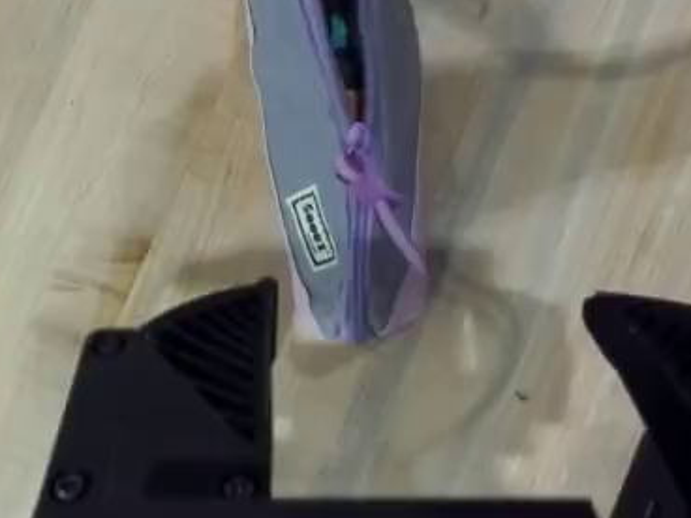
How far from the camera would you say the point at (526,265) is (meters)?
0.390 meters

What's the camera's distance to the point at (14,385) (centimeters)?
37.1 centimeters

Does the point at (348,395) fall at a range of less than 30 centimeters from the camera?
nope

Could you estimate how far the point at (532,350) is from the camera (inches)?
15.2 inches

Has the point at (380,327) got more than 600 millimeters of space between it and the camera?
nope

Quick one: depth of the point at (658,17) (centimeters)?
40.7 centimeters

